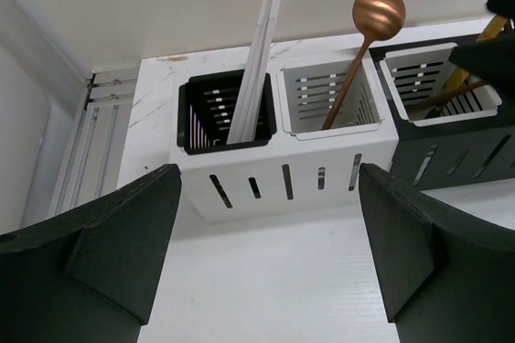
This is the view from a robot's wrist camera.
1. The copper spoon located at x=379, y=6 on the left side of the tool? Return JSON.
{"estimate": false}
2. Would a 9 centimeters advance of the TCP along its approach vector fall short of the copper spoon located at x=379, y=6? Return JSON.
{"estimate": true}
